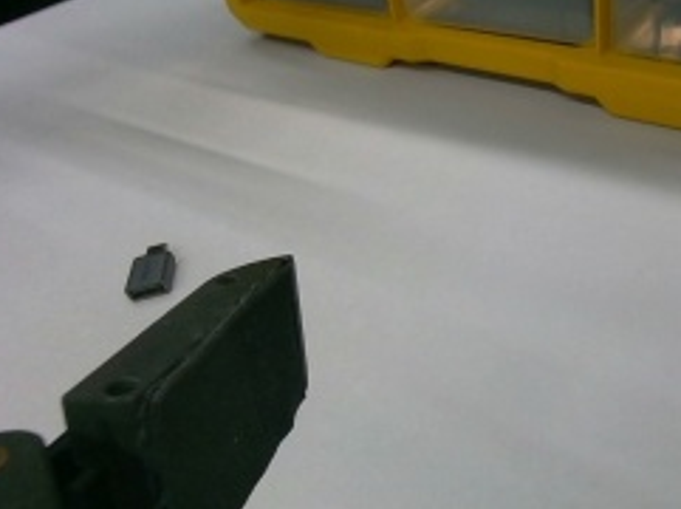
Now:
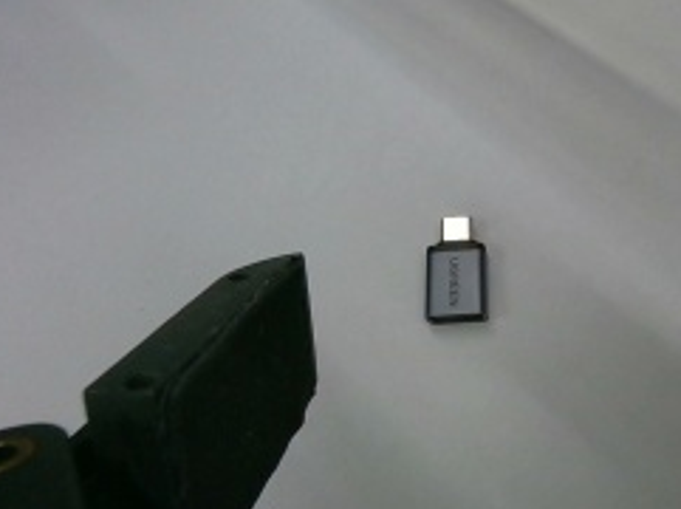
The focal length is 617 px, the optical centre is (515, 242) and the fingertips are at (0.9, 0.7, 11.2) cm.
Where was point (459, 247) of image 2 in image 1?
[153, 253]
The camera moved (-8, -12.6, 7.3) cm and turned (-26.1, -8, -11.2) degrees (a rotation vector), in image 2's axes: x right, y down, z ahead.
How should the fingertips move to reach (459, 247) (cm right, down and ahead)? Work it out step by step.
Same point in image 1: (153, 253)
Lens distortion: small
Without the rotation = (153, 253) rotated by (26.1, 8, 11.2) degrees = (258, -105)
Disparity in y = -105 - 247 = -352 px
Pixels from centre = -105 - 242 = -347 px
Depth = (focal length * move down - pixels from centre * move ahead) / disparity = (617 * (-12.6) - (-347) * 7.3) / (-352) = (-7774.2 - (-2533.1)) / (-352) = -5241.1 / (-352) = 14.9 cm
Right of the camera = (x - centre x) * depth / focal length = (459 - 515) * 14.9 / 617 = -1.4 cm
Down from the camera = (y - centre y) * depth / focal length = (247 - 242) * 14.9 / 617 = 0.1 cm
Offset = (right, down, depth) - fingertips = (-1.4, 0.1, 14.9) - (0.9, 0.7, 11.2) = (-2.3, -0.6, 3.7) cm
Between the fingers? no
